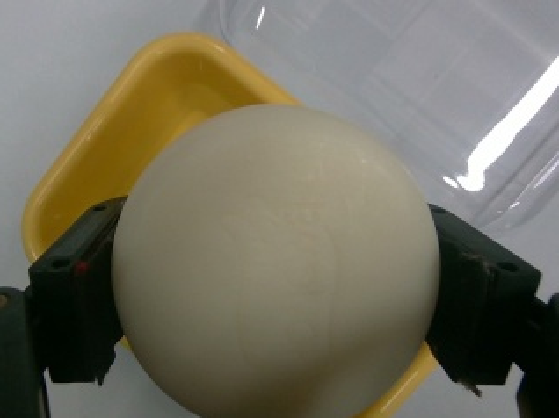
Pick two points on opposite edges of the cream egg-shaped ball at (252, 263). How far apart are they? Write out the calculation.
Actual span ~ 6.5 cm
Edges: (113, 263), (438, 263)
Span in pixels = 438 - 113 = 325 px
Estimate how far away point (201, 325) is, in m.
0.070
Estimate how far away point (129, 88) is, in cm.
11.5
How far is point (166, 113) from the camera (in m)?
0.141
